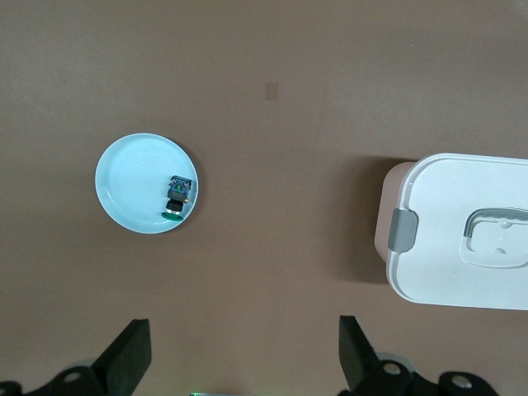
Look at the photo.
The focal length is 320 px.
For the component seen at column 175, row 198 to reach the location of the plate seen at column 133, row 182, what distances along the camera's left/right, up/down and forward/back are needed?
3.3 in to the left, then 1.2 in up, then 0.6 in forward

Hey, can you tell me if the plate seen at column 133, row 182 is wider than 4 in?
yes

